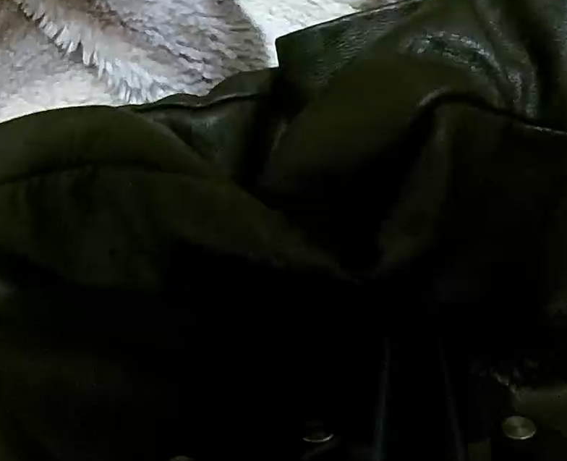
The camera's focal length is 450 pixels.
How far away does the point at (291, 15) sit from the point where this was shot (mm)? A rough figure will do.
I'd say 110 mm.

Not the pixel distance, the real one: how far is the point at (142, 62) from the point at (291, 15) (mm)? A rough figure will do.
Roughly 42 mm in a straight line.

Looking at this photo, what's the depth of the point at (66, 72) (mm)? A rough figure will do.
Roughly 103 mm.

How far from the camera would you say the point at (115, 39) is (mm)? A rough figure will do.
The point at (115, 39) sits about 105 mm away.

What distance separates the point at (142, 62) from the camera (mm)? A rough figure will do.
Looks like 106 mm.

I want to know how far the point at (188, 39) is from the camera. In mm, please. A rough figure will do.
It's 107 mm away.

Any idea how far the point at (66, 72) is from the point at (77, 35) (mm)? A rough figure will do.
Around 10 mm.

How much distance separates the camera from the point at (43, 30) (mm)? A rough figure will do.
It's 101 mm away.

